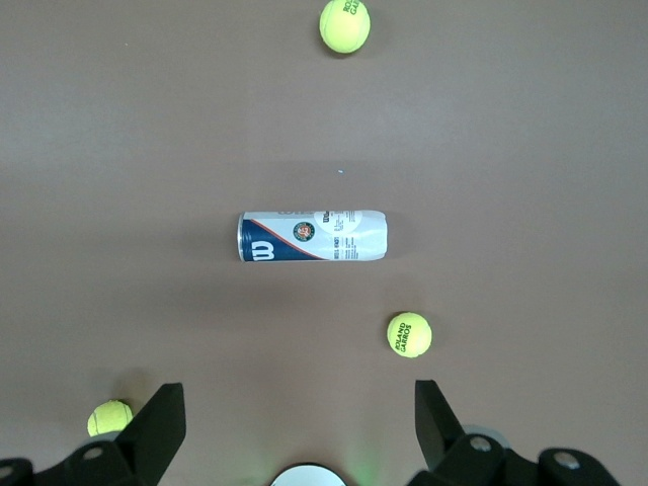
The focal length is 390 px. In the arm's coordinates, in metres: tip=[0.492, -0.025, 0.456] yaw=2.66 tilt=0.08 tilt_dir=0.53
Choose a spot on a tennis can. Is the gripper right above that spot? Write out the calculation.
Tennis can: at (313, 236)
Spot straight below the gripper: (327, 236)
Offset right in the picture ≈ -0.020 m
Offset up in the picture ≈ 0.001 m
Picture right, in the arm's axes = (cos(yaw), sin(yaw)) = (cos(2.66), sin(2.66)) = (-0.886, 0.463)
Picture up, in the arm's axes = (-sin(yaw), cos(yaw)) = (-0.463, -0.886)
Move = offset right × picture right + offset up × picture up = -0.020 × (-0.886, 0.463) + 0.001 × (-0.463, -0.886) = (0.017, -0.010) m
Goal = tip + move = (0.492, -0.025) + (0.017, -0.010) = (0.509, -0.035) m
Distance to move = √(0.017² + (-0.010)²) = 0.01972 m
Lined up (within 0.02 m)? 0.01972 < 0.02, so yes
